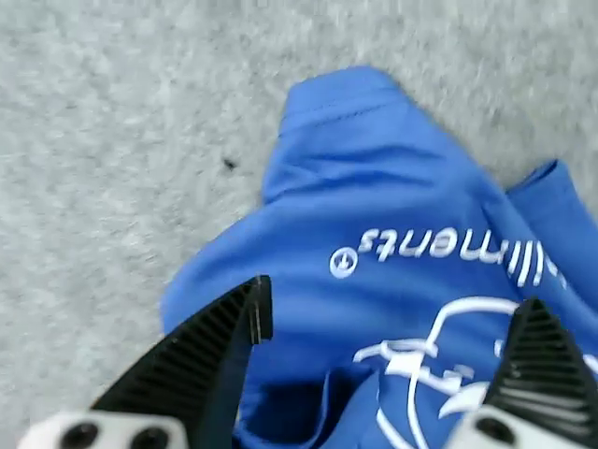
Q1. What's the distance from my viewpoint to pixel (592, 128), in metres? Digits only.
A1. 0.187

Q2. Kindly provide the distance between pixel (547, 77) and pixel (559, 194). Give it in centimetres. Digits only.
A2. 5.1

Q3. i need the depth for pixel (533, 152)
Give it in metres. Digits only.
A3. 0.193

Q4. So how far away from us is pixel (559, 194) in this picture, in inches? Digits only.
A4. 7.4

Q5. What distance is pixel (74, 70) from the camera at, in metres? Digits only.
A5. 0.179

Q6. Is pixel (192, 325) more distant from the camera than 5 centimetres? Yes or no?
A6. Yes.

